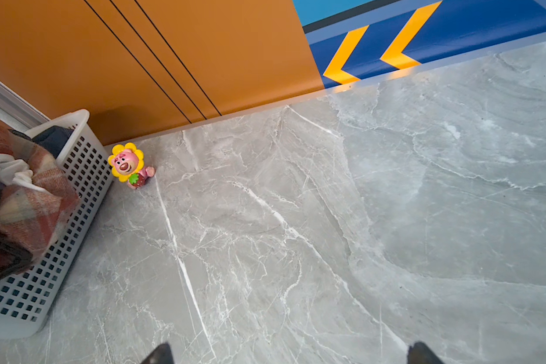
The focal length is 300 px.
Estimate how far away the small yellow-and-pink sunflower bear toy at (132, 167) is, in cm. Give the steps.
Real size ~ 7.1 cm
Opposite edges: (113, 148), (146, 181)
Size in pixels = sqrt((146 - 113)**2 + (181 - 148)**2) = 47 px
Depth = focal length * real size / size in pixels = 300 * 7.1 / 47 = 45.3 cm
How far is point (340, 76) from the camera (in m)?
0.44
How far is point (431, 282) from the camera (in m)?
0.24
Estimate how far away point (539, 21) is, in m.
0.34
